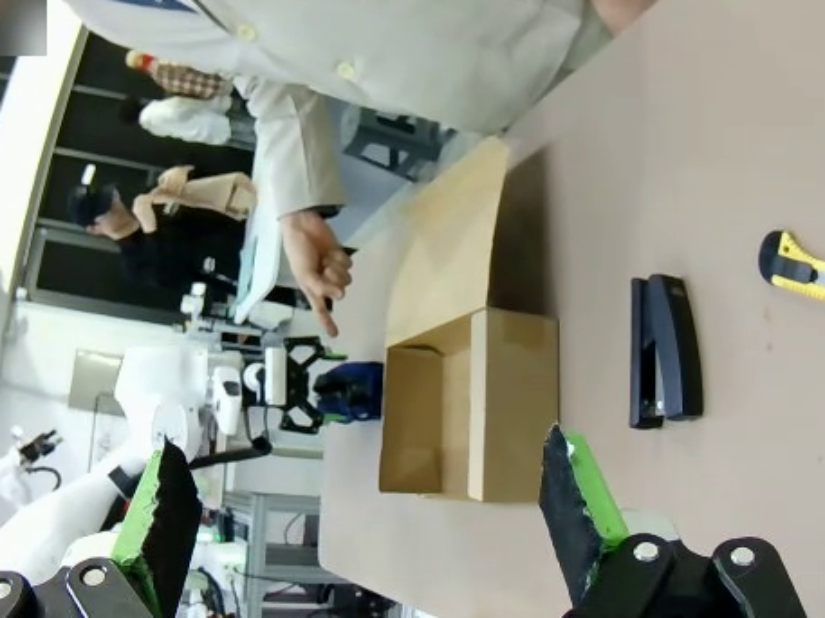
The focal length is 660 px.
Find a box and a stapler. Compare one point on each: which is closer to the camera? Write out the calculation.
Box: at (493, 387), depth ~ 59.0 cm
Stapler: at (663, 313), depth ~ 46.9 cm
Depths: 46.9 < 59.0
Closer to the camera: stapler
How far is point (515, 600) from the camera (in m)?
0.603
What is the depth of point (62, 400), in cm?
541.2
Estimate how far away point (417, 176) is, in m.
3.219
